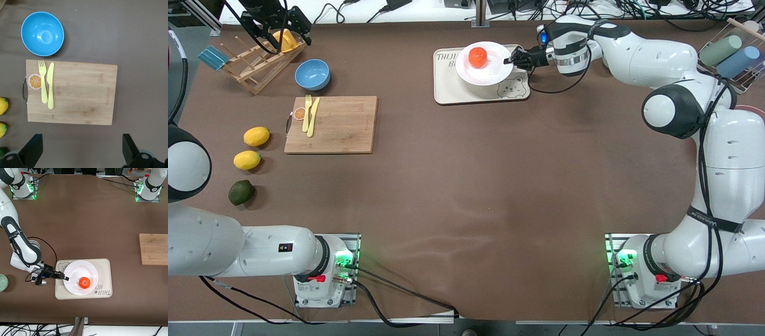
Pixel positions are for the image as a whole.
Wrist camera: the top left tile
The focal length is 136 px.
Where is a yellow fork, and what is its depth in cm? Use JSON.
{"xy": [43, 82], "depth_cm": 48.8}
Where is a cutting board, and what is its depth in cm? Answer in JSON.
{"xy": [79, 92], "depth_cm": 50.8}
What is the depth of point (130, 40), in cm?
49.3
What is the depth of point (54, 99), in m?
0.508
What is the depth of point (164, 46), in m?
0.504
